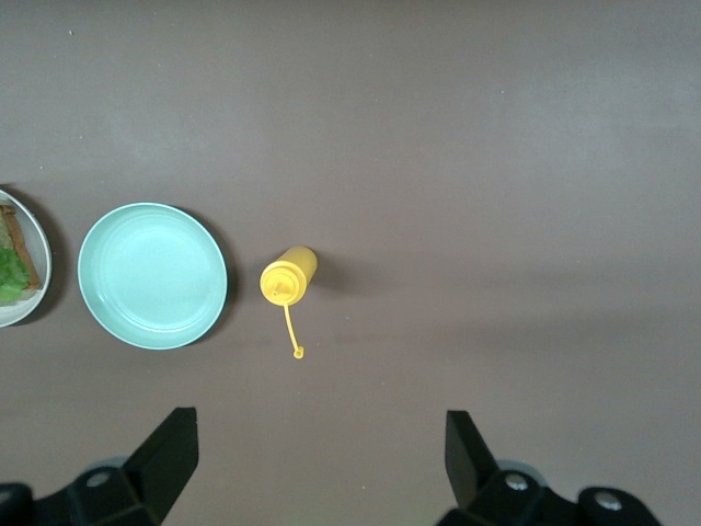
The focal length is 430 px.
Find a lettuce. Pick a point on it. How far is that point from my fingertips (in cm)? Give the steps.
Where the fingertips would meet: pixel (325, 419), depth ~ 16.4 cm
Lettuce: pixel (13, 271), depth ~ 55.8 cm
Ahead = object depth - fingertip depth = 55.8 - 16.4 = 39.4 cm
Right of the fingertips ~ -44.0 cm
Down from the fingertips ~ -5.1 cm
Straight-line distance = sqrt(ahead**2 + right**2 + down**2) = sqrt(39.4**2 + (-44.0)**2 + (-5.1)**2) = 59.3 cm
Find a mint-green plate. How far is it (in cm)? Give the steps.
Position in the image: (151, 269)
Opposite edges: (78, 276), (226, 276)
Span in the image = 226 - 78 = 148 px
Real span ~ 19.8 cm
Depth = focal length * real span / span in the image = 430 * 19.8 / 148 = 57.5 cm
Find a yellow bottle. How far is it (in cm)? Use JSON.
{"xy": [286, 278], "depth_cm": 42.3}
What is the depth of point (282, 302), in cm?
42.7
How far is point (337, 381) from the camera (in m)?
0.601
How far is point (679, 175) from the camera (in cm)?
53.9
